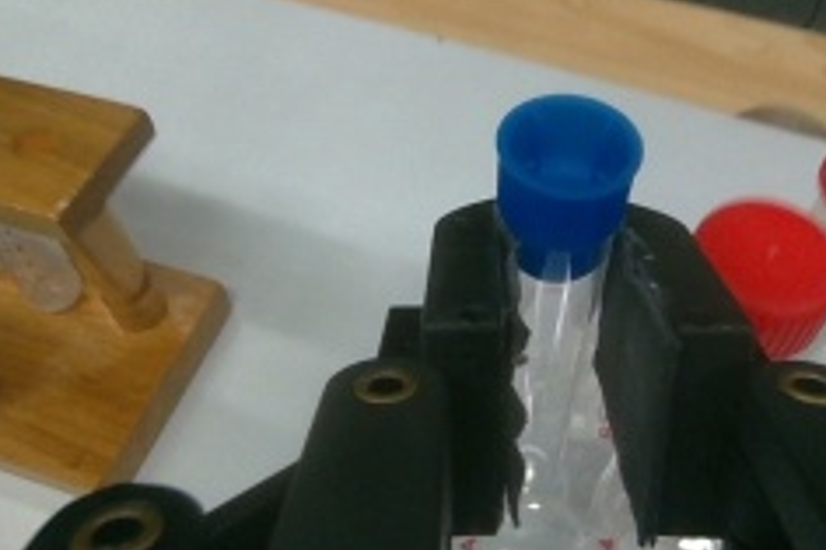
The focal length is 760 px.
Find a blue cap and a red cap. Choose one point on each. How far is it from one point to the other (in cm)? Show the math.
Blue cap: pixel (568, 145), depth ≈ 9.1 cm
Red cap: pixel (771, 253), depth ≈ 10.1 cm
Gap across the image ≈ 3.1 cm
Depth gap = 10.1 - 9.1 = 1.0 cm
Distance = √(gap across the image² + depth gap²) = √(3.1² + 1.0²) = 3.3 cm
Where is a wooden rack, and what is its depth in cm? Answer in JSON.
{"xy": [33, 390], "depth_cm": 20.8}
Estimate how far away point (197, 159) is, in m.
0.28
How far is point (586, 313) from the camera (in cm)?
9.7
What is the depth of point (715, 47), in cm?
36.2
